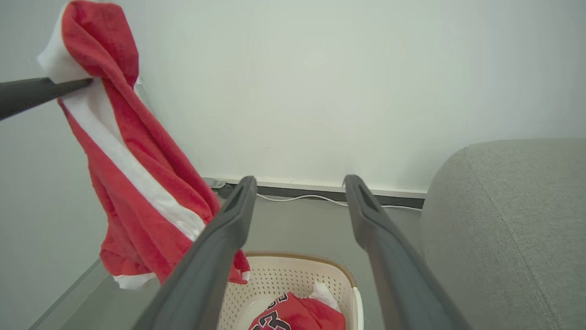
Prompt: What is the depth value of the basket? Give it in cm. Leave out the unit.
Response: 48.5

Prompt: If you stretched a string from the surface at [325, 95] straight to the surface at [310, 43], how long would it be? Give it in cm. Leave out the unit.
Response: 12.6

